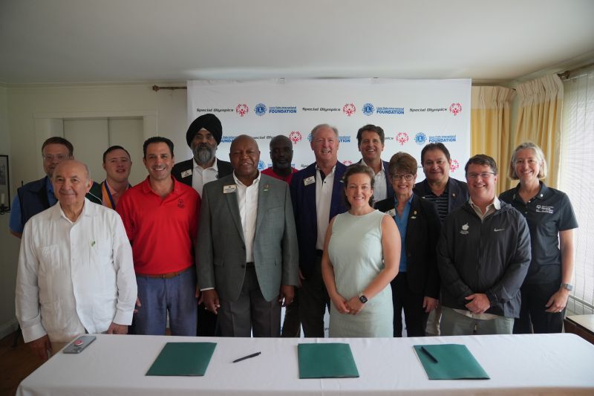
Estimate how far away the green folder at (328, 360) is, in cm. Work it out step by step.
Endpoints: (297, 361), (354, 359)
Real size ≈ 22.7 cm
Apparent size = sqrt((354 - 297)^2 + (361 - 359)^2) = 57 px
Focal length ≈ 330 px
Distance from the camera = focal length * real size / apparent size = 330 * 22.7 / 57 = 131.4 cm
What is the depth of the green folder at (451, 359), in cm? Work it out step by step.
Endpoints: (414, 345), (489, 378)
Real size ≈ 32.6 cm
Apparent size = sqrt((489 - 414)^2 + (378 - 345)^2) = 82 px
Distance from the camera = focal length * real size / apparent size = 330 * 32.6 / 82 = 131.2 cm
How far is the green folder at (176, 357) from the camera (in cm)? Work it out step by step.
Endpoints: (145, 375), (216, 343)
Real size ≈ 31.6 cm
Apparent size = sqrt((216 - 145)^2 + (375 - 343)^2) = 78 px
Distance from the camera = focal length * real size / apparent size = 330 * 31.6 / 78 = 133.7 cm
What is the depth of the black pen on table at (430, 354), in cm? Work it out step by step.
Endpoints: (420, 346), (437, 363)
Real size ≈ 9.6 cm
Apparent size = sqrt((437 - 420)^2 + (363 - 346)^2) = 24 px
Distance from the camera = focal length * real size / apparent size = 330 * 9.6 / 24 = 132.0 cm
